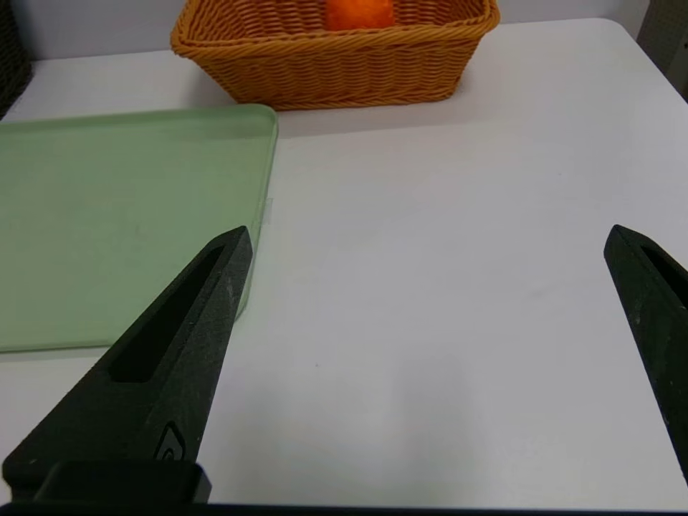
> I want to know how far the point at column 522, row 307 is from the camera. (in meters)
0.303 m
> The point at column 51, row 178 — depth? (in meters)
0.451 m
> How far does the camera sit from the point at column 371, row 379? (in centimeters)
28.6 cm
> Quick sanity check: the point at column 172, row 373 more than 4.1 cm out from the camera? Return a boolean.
true
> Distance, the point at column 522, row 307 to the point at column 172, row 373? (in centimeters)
27.0 cm
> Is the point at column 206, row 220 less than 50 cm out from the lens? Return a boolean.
true
